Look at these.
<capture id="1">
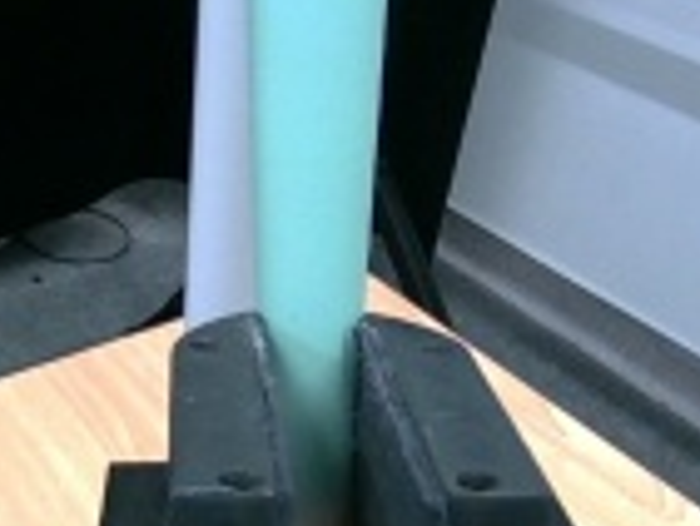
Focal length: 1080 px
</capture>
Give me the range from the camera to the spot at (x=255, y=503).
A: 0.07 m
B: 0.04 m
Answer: A: 0.07 m
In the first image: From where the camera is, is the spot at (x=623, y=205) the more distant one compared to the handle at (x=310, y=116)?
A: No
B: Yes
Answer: B: Yes
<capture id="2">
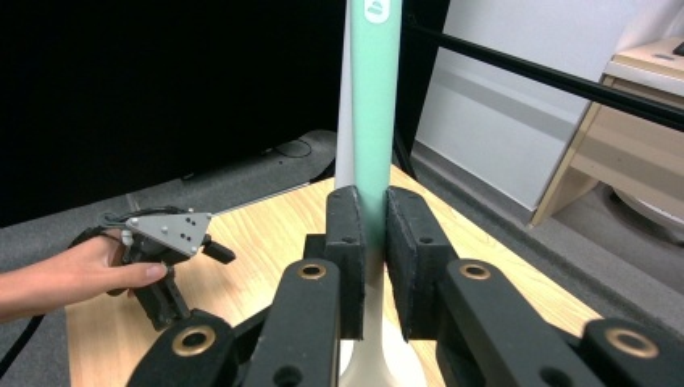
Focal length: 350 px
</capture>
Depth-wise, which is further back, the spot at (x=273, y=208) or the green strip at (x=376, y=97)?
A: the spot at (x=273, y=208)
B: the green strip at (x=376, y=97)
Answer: A: the spot at (x=273, y=208)
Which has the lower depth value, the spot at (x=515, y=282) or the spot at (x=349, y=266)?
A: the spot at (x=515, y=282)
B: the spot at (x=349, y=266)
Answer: B: the spot at (x=349, y=266)
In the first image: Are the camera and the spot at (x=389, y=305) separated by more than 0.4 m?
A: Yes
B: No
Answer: A: Yes
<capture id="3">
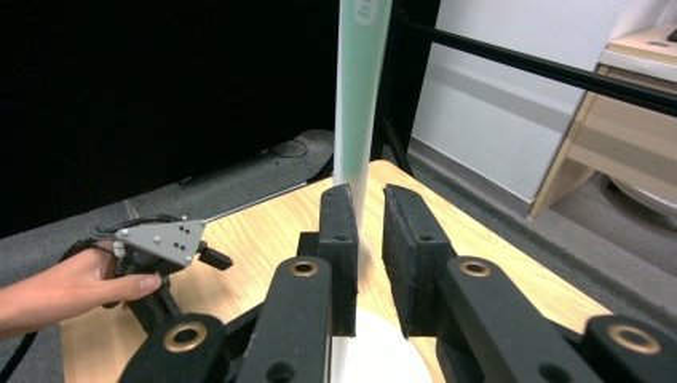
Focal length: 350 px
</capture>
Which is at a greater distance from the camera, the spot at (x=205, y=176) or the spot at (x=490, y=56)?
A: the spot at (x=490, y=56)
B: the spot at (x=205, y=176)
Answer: B: the spot at (x=205, y=176)
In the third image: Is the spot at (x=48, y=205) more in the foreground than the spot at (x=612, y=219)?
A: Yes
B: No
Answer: A: Yes
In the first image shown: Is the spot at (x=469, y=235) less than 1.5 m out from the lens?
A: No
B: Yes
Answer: A: No
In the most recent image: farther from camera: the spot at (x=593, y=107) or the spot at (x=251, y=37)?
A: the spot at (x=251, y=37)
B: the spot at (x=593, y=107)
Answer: A: the spot at (x=251, y=37)
